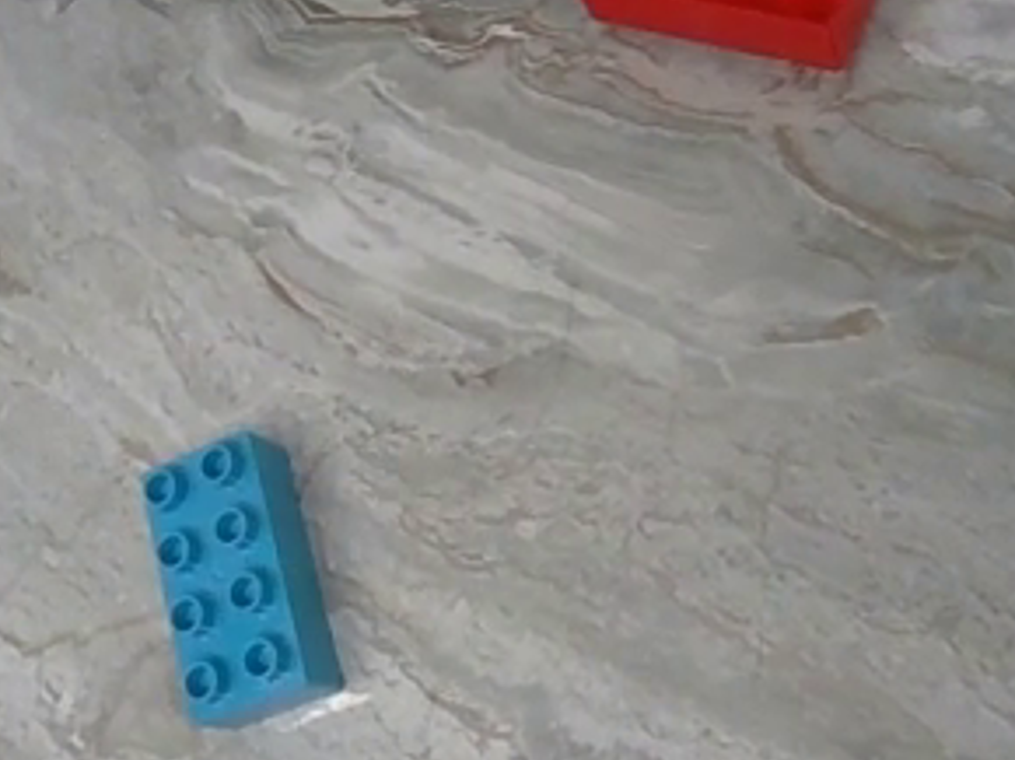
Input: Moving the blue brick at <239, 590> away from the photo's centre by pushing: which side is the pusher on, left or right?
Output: right
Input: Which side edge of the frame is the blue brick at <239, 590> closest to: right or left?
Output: left
